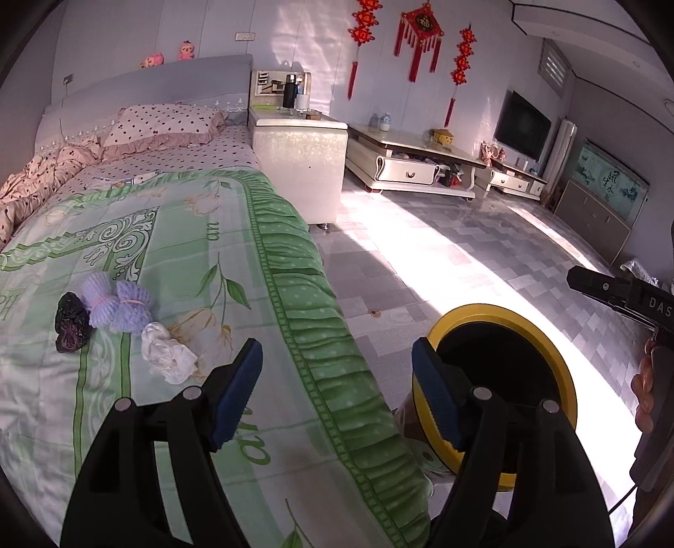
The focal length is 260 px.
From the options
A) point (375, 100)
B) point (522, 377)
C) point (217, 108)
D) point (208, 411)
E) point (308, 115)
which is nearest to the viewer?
point (208, 411)

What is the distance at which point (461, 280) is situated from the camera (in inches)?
51.47

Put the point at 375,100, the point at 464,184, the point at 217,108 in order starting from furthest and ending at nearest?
the point at 464,184 → the point at 375,100 → the point at 217,108

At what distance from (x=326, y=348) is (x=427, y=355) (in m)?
0.214

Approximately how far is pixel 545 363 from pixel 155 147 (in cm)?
178.0

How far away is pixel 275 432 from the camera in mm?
201

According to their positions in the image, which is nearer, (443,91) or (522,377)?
(522,377)

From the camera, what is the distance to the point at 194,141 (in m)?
1.120

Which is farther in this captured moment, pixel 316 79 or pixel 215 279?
pixel 316 79

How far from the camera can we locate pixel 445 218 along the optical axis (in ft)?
6.232

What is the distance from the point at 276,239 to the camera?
1.411 ft

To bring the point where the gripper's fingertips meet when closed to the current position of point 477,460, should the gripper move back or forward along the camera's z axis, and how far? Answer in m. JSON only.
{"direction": "back", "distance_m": 0.086}

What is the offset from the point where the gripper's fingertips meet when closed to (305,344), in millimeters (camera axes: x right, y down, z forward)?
(-39, 48, 163)

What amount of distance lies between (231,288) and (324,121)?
1.084 metres

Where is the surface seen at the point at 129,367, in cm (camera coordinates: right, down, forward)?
(-25.6, 11.5, 22.3)

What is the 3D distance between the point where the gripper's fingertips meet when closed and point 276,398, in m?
0.146

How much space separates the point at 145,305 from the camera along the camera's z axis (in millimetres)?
263

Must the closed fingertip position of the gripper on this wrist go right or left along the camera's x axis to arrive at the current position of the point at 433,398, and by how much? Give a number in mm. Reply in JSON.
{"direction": "right", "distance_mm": 36}

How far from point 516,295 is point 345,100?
2.103 m

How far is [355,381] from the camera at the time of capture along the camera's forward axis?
0.898 ft

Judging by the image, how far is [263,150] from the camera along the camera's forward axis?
40.92 inches

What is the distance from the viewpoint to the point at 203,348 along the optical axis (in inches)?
10.25

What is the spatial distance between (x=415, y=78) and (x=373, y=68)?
1.591ft

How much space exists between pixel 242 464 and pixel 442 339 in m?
0.274

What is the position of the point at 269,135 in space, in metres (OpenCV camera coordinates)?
(-0.310, -0.617, 1.017)

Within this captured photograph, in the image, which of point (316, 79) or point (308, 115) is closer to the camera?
point (308, 115)

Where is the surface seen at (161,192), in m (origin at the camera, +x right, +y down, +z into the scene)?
(-0.460, -0.210, 0.534)
